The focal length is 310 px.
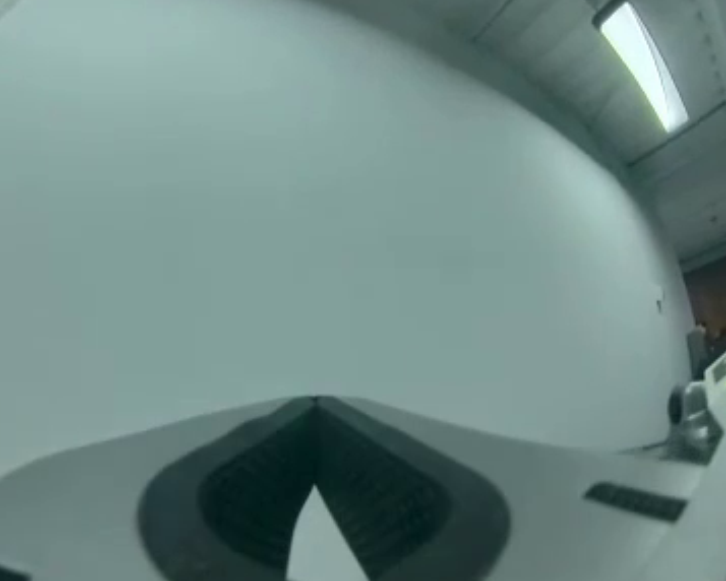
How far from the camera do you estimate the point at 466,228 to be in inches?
25.10

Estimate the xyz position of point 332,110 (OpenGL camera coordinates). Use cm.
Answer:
(-5.1, 34.9, -53.1)

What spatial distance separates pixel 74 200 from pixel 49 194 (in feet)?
0.11

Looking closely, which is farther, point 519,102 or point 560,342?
point 519,102

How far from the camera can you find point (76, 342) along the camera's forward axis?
0.24 metres

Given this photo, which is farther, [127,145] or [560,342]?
[560,342]

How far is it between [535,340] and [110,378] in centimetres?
77.5

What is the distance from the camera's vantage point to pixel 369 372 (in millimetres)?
423

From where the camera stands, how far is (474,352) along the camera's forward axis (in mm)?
553

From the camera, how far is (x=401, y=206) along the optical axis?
1.804ft

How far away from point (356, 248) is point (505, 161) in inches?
25.92

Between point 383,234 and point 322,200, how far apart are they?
0.12m

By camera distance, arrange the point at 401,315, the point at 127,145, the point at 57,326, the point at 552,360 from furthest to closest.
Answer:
1. the point at 552,360
2. the point at 401,315
3. the point at 127,145
4. the point at 57,326

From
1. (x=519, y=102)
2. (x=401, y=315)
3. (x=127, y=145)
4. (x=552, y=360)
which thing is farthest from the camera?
(x=519, y=102)

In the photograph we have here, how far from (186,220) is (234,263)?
0.08 meters

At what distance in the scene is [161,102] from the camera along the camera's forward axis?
346 millimetres

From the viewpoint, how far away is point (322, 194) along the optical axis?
0.46m

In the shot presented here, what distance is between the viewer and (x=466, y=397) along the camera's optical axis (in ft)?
1.68

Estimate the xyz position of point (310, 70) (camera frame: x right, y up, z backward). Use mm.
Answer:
(-98, 459, -534)

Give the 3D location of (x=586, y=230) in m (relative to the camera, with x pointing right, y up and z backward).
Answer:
(0.874, 0.206, -1.076)

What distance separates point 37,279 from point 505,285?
2.597ft

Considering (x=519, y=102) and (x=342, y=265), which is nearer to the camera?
(x=342, y=265)

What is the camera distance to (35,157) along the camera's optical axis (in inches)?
9.16
